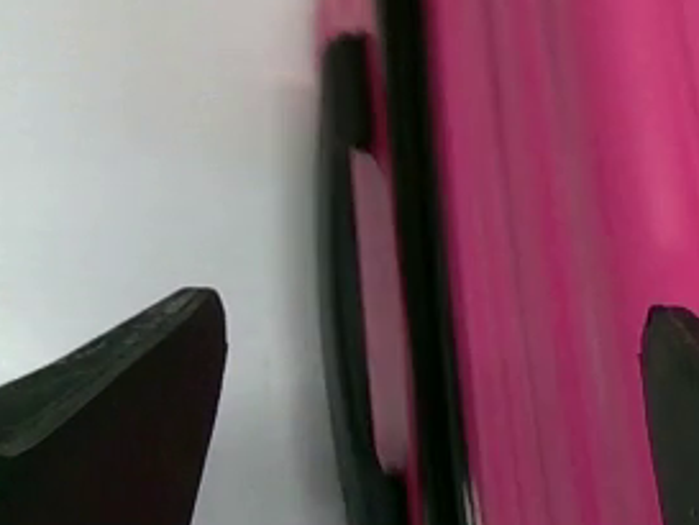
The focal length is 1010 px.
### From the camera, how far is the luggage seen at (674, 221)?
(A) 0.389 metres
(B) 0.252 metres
B

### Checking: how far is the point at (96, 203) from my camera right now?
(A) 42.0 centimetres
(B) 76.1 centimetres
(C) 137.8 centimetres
A

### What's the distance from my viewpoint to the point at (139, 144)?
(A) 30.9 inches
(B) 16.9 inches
B

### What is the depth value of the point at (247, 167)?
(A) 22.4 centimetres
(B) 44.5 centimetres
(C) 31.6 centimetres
B

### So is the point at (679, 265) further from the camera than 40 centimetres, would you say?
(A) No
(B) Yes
A

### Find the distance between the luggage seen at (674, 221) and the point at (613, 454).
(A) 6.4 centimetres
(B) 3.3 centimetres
A

